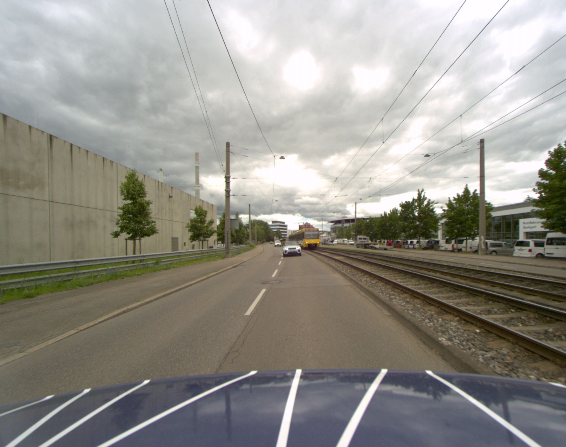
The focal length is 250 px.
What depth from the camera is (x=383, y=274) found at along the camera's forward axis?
35.6 feet

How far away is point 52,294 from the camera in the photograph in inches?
324

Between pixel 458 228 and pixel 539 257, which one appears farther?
pixel 458 228

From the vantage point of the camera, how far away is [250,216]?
73292 millimetres

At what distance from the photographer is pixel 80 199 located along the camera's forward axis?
1662 centimetres

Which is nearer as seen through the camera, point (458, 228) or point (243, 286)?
point (243, 286)

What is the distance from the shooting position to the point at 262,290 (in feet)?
28.9

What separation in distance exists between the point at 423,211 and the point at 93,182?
127ft

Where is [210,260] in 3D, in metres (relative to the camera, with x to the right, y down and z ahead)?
(-5.91, 3.08, 21.12)

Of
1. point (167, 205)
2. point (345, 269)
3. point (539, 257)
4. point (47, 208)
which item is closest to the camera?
point (345, 269)

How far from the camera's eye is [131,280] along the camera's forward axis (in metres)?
11.2

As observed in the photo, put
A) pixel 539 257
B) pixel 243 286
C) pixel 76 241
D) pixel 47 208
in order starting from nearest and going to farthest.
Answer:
pixel 243 286 < pixel 47 208 < pixel 76 241 < pixel 539 257

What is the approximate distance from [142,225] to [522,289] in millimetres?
18364

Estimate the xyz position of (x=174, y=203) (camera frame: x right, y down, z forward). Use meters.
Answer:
(-11.66, -2.07, 28.64)

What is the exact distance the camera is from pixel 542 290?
6.97 metres

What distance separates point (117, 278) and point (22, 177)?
7.59 meters

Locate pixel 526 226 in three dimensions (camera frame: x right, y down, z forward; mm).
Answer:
(33801, 487, 32832)

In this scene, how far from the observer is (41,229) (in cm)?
1408

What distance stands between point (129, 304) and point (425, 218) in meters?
41.0

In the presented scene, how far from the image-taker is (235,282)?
35.8 feet

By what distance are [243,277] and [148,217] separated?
887 centimetres

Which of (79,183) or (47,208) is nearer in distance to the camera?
(47,208)

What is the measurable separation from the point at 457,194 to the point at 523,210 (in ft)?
46.9
